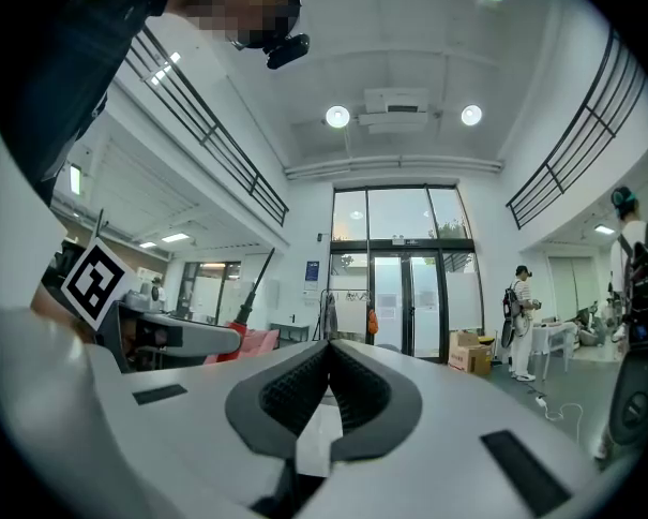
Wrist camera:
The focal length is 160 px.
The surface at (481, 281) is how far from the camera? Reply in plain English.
Estimated at 2.65 m.

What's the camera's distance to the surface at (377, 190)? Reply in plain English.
I'd say 3.93 m.

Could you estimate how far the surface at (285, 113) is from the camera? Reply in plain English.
About 3.12 m.

